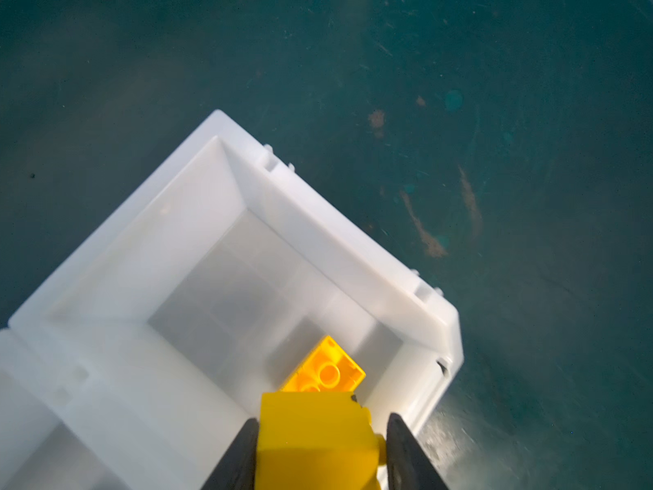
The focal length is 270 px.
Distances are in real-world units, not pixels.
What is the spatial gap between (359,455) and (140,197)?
4.95 inches

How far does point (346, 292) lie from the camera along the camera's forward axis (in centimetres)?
19.2

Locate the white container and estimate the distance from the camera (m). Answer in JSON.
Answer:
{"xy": [343, 237], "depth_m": 0.125}

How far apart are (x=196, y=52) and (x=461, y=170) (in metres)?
0.230

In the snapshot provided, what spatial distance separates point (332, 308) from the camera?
19.0 centimetres

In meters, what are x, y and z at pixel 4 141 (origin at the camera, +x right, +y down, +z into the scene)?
(-0.231, -0.070, 0.198)

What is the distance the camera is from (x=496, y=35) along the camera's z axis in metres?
0.258

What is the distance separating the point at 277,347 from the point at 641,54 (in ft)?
1.317

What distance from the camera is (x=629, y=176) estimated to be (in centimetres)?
23.9

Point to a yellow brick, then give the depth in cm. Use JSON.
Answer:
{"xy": [313, 441], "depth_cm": 7.8}

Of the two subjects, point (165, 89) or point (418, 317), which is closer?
point (418, 317)

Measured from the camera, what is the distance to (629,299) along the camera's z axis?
216mm

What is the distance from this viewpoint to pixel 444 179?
22.2cm

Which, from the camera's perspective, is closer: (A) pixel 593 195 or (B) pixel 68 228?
(B) pixel 68 228

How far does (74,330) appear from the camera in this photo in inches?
4.52

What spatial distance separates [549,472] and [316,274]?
0.679 feet

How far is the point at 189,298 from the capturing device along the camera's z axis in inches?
7.11

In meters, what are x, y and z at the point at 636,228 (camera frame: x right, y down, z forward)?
(0.253, -0.012, 0.229)

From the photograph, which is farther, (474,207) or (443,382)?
(474,207)
